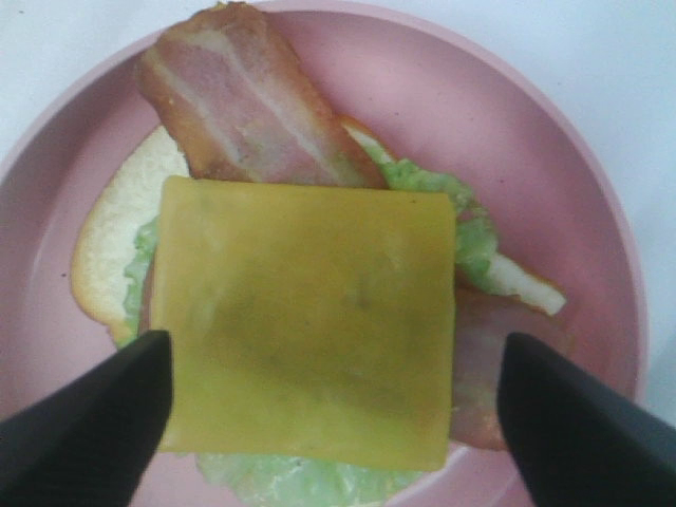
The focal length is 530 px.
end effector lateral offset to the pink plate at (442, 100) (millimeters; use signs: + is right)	36
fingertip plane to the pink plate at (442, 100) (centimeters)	7.7
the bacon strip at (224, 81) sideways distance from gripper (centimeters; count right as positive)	-3.1
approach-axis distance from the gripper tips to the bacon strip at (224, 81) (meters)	0.054
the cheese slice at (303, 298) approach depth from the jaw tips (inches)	1.1
